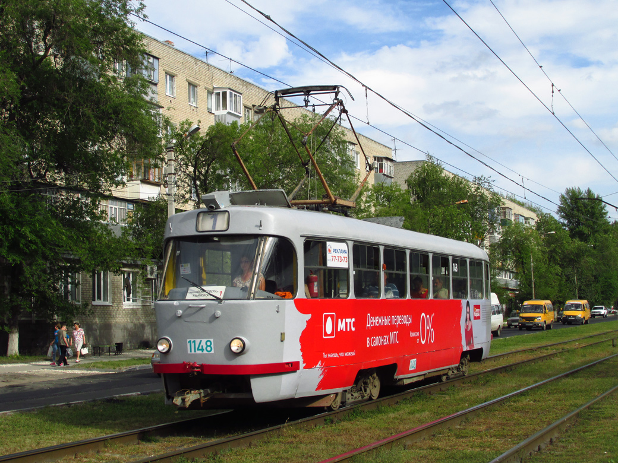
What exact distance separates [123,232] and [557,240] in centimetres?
5816

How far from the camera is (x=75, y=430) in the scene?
9.08 metres

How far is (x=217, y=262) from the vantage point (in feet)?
28.4

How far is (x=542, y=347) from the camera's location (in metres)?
24.5

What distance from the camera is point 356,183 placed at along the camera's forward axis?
38.7 metres

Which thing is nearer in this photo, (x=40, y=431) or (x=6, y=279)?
(x=40, y=431)

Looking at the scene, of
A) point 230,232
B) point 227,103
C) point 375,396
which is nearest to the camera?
point 230,232

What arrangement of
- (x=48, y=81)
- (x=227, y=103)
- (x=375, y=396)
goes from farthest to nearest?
1. (x=227, y=103)
2. (x=48, y=81)
3. (x=375, y=396)

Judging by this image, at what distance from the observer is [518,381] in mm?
13844

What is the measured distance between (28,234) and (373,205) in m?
23.7

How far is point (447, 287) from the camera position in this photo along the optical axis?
43.4 ft

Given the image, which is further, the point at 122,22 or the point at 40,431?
the point at 122,22

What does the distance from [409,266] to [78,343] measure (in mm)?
17082

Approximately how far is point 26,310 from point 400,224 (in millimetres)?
18618

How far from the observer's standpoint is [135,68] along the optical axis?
25.1 m

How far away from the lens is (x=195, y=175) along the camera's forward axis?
28.0 meters

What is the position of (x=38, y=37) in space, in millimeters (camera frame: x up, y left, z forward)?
(6805, 9464, 23438)

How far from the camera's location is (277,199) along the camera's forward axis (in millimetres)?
10180

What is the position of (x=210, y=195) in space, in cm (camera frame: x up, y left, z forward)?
(48, 131, 893)

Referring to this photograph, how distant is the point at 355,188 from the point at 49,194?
16.0m

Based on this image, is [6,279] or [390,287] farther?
[6,279]

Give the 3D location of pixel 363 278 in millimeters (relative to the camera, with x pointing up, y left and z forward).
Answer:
(-707, -833, 10156)

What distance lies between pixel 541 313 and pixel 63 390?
36179 mm
